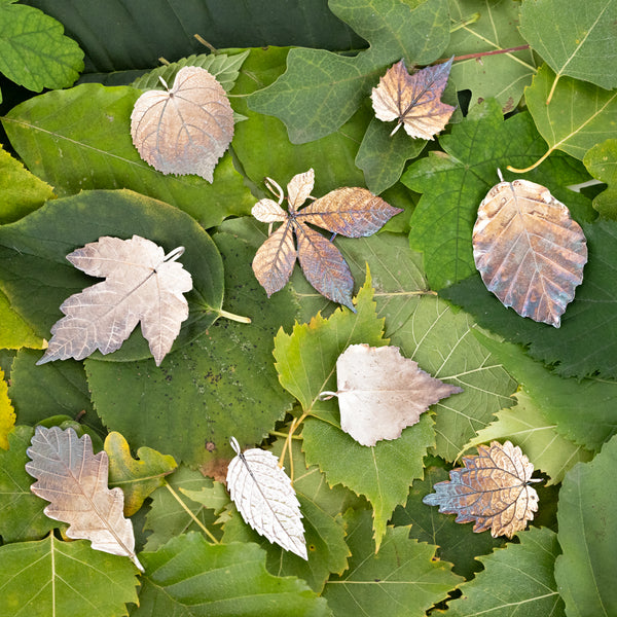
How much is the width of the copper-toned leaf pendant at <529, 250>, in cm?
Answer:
It measures about 3.0 cm.
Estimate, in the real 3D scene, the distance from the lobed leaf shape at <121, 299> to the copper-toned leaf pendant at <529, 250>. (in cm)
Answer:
11.1 cm
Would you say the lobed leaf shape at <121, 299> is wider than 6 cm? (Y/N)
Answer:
N
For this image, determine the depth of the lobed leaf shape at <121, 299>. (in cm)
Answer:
The lobed leaf shape at <121, 299> sits about 23.5 cm away.
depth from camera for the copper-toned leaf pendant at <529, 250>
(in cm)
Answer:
Somewhere near 23.6 cm.
